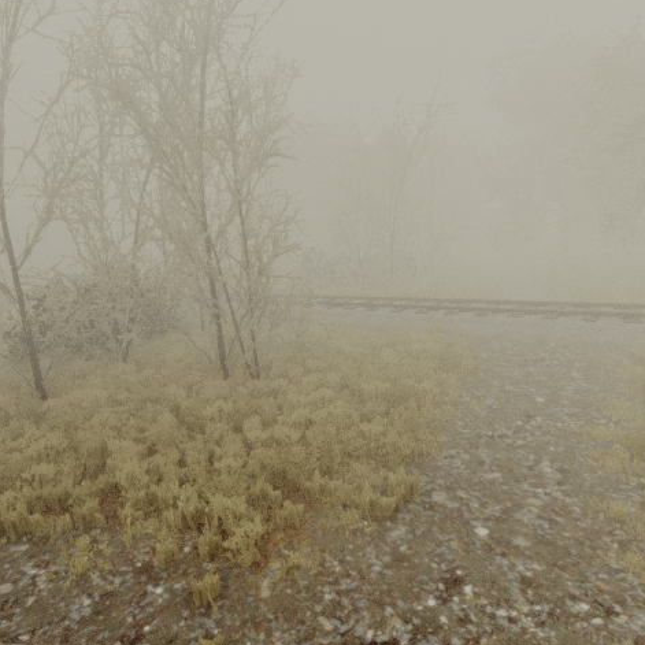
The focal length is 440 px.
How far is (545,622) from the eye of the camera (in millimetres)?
4784

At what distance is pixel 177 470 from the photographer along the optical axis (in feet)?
23.5

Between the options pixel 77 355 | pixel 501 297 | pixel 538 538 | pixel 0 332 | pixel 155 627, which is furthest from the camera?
pixel 501 297

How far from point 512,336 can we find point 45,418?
1302cm

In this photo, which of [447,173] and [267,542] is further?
[447,173]

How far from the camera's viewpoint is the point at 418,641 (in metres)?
4.58

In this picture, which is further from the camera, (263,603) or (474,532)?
(474,532)

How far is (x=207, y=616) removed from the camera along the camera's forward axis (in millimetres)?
4851

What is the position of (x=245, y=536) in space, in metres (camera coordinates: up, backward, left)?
(-2.82, -5.90, 1.04)

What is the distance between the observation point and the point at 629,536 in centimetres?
597

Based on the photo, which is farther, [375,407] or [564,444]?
[375,407]

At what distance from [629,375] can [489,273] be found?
22.4 meters

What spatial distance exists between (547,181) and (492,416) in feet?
99.2

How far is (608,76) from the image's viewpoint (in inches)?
834

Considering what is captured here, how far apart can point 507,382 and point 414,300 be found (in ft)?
26.5

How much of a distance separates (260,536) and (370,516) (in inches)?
61.3

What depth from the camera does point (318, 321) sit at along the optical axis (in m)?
17.2

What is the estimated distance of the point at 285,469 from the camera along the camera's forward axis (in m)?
7.25

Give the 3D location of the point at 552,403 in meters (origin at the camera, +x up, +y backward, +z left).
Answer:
(-1.70, -9.97, -4.86)

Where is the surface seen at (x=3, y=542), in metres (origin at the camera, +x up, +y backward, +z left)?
(-3.13, -6.01, 4.54)

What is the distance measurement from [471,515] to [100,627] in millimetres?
4788

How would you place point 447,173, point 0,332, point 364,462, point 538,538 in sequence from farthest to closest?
point 447,173 → point 0,332 → point 364,462 → point 538,538
